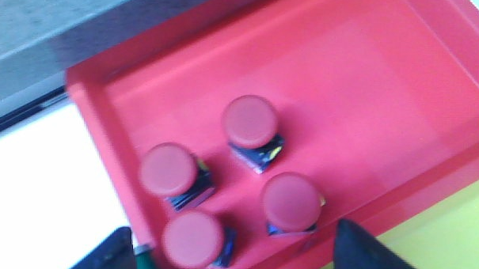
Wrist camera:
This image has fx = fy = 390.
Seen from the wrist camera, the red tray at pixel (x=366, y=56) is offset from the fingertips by 11.5 centimeters right.
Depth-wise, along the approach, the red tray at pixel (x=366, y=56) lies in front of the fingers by 25.8 centimeters.
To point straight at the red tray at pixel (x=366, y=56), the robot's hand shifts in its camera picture up.
